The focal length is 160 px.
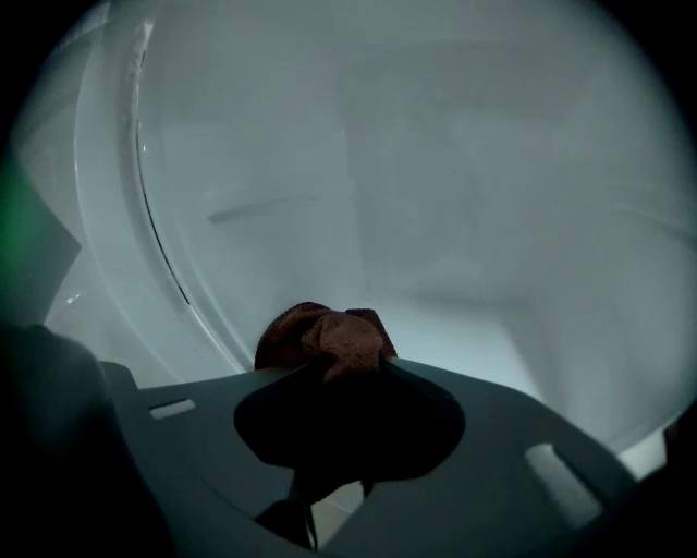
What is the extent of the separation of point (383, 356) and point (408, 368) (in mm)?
19

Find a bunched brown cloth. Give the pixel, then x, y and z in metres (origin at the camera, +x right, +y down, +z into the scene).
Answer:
[326, 332], at (-0.015, 0.035, 0.093)

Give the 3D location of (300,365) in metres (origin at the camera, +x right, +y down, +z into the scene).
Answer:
(-0.027, 0.049, 0.079)

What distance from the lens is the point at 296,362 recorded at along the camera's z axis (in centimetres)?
8.5

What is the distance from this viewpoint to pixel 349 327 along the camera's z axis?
0.095 m

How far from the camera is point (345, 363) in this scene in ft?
0.277

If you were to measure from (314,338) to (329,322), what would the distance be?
0.014 m

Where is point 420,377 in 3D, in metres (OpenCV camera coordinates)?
(0.033, 0.049, 0.066)

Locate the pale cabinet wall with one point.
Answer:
(437, 217)

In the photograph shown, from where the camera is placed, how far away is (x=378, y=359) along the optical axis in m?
0.090

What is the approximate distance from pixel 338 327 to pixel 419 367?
51 mm

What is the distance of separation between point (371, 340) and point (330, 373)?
0.030 metres

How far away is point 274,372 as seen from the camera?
2.75 inches

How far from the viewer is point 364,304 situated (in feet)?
0.737

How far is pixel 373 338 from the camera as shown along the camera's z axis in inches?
3.68

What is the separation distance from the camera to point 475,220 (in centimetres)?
13.0
